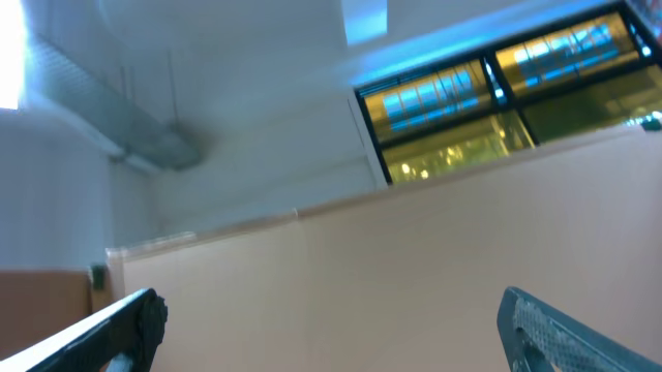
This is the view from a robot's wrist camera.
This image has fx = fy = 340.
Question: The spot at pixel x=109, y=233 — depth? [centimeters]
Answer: 218.7 centimeters

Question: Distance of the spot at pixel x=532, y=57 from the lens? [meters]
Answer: 2.860 meters

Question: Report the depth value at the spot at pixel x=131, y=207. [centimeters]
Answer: 247.0 centimeters

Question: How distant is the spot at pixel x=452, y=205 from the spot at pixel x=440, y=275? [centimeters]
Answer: 18.2 centimeters

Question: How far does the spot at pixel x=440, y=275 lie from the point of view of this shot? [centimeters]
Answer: 82.1 centimeters

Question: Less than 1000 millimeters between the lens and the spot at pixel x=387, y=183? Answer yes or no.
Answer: no

